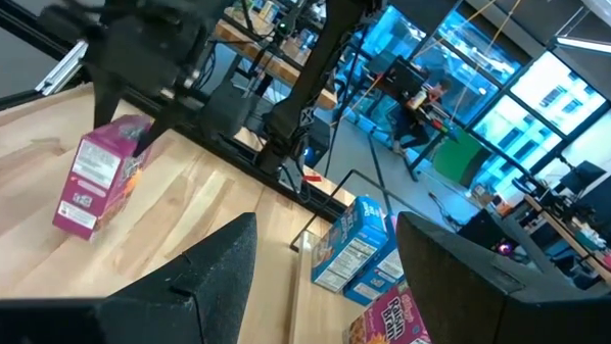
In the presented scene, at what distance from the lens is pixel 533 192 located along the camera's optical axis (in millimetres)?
3697

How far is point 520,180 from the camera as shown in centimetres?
400.6

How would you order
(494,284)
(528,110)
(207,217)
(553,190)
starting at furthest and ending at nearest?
(528,110)
(553,190)
(207,217)
(494,284)

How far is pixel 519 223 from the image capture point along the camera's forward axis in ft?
11.638

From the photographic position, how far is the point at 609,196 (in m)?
3.196

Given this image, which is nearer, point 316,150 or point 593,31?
point 316,150

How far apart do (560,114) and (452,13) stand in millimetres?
1909

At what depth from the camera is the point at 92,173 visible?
312mm

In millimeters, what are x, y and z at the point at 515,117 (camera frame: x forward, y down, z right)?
(4226, -693, 2683)

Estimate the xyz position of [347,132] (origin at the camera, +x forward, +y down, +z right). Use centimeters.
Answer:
(435.2, -52.2, 55.4)

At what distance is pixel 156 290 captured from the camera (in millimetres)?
59

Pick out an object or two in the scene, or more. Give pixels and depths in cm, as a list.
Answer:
- person (432, 93): 403.0 cm

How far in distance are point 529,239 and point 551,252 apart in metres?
0.259

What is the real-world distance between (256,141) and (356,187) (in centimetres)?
221.6

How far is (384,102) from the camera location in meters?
4.115

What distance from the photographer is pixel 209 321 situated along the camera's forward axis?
6.6 centimetres

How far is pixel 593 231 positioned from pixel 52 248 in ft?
12.415
